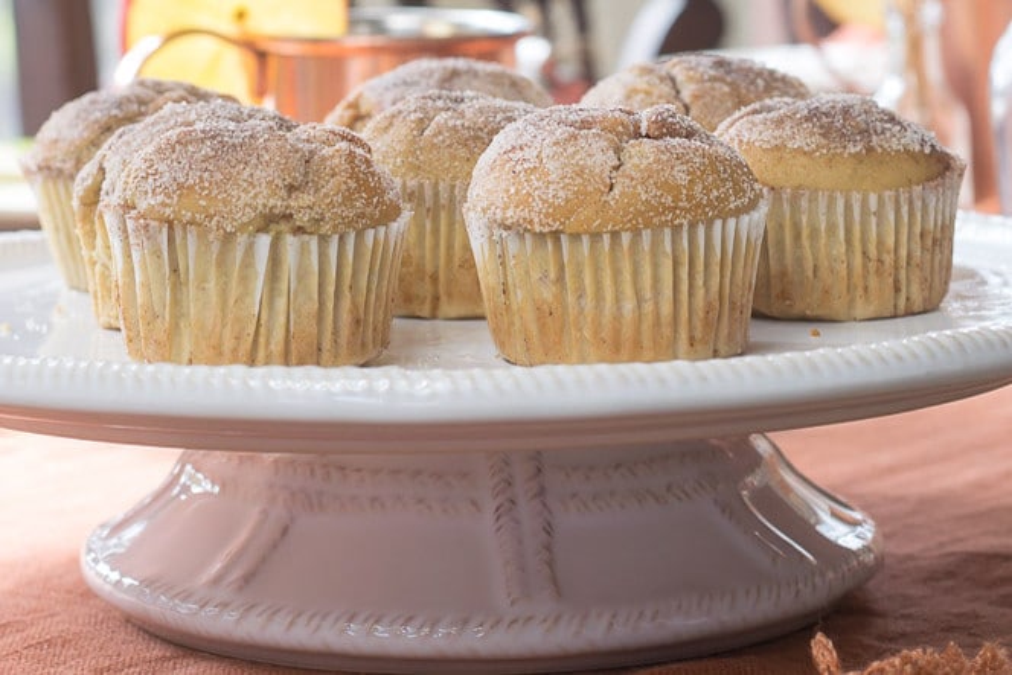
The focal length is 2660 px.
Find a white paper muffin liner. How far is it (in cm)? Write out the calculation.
Pixel: (253, 293)
Edges: (119, 290), (390, 299)
Size in pixels = √((390 − 119)² + (299 − 290)²) = 271 px
Real size ≈ 6.5 cm
Depth = focal length × real size / size in pixels = 2660 × 6.5 / 271 = 63.8 cm
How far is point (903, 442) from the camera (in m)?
0.808
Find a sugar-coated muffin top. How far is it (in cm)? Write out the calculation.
Pixel: (256, 177)
Edges: (119, 171), (393, 183)
Size in pixels = √((393 − 119)² + (183 − 171)²) = 274 px
Real size ≈ 6.5 cm
Depth = focal length × real size / size in pixels = 2660 × 6.5 / 274 = 63.1 cm
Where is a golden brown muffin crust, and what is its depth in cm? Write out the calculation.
Pixel: (607, 172)
Edges: (473, 175), (750, 172)
Size in pixels = √((750 − 473)² + (175 − 172)²) = 277 px
Real size ≈ 6.5 cm
Depth = focal length × real size / size in pixels = 2660 × 6.5 / 277 = 62.4 cm
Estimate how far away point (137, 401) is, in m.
0.544
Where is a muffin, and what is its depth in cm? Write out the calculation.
Pixel: (255, 246)
Edges: (108, 233), (398, 252)
Size in pixels = √((398 − 108)² + (252 − 233)²) = 291 px
Real size ≈ 6.9 cm
Depth = focal length × real size / size in pixels = 2660 × 6.9 / 291 = 63.1 cm
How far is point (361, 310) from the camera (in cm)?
63.9
